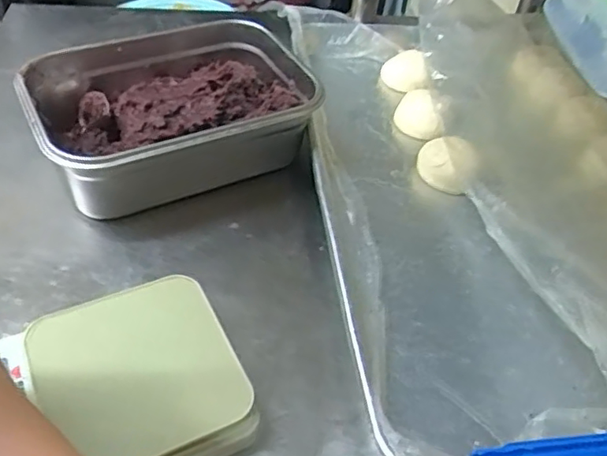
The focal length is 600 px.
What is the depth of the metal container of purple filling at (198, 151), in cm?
62.9
